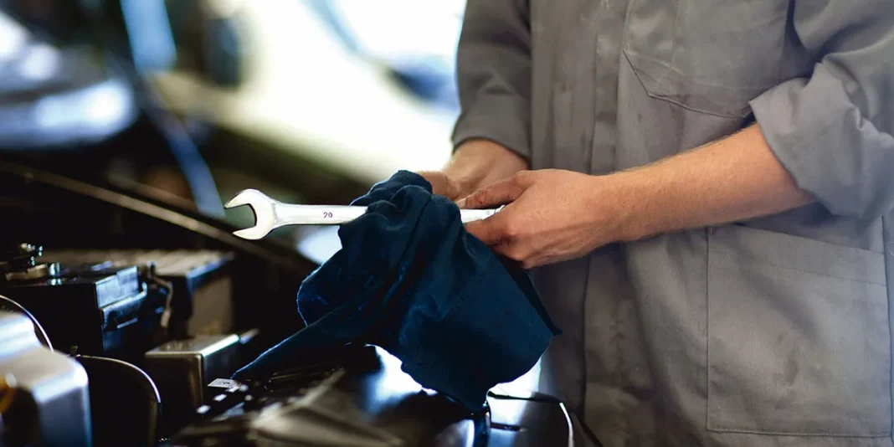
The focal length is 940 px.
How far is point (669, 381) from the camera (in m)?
0.905
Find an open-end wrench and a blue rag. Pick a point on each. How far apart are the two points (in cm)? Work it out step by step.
Open-end wrench: pixel (306, 213), depth ~ 79.4 cm
Blue rag: pixel (419, 297), depth ~ 78.3 cm
Difference in the image plane ~ 11.8 cm
Depth difference = 79.4 - 78.3 = 1.1 cm
Distance = sqrt(difference in the image plane**2 + depth difference**2) = sqrt(11.8**2 + 1.1**2) = 11.9 cm
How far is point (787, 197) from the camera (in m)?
0.852
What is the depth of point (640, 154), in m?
0.941
